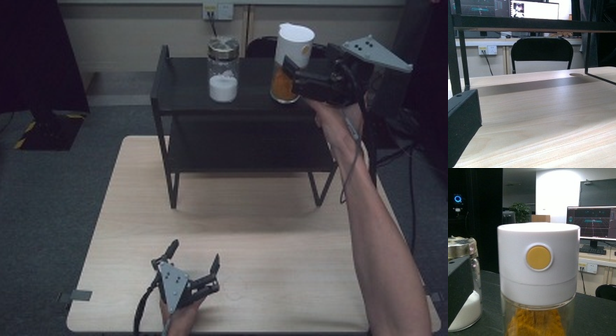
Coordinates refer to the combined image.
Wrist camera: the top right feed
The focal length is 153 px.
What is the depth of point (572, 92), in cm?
40.3
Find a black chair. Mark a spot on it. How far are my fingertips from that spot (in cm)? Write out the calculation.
Where the fingertips would meet: pixel (551, 94), depth ≈ 11.4 cm
Black chair: pixel (542, 52), depth ≈ 102.0 cm
Forward = object depth - fingertip depth = 102.0 - 11.4 = 90.6 cm
Right of the fingertips ≈ 1.6 cm
Down from the fingertips ≈ -21.8 cm
Straight-line distance = √(forward² + right² + down²) = √(90.6² + 1.6² + (-21.8)²) = 93.2 cm
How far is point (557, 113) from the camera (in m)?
0.29
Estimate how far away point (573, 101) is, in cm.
34.4
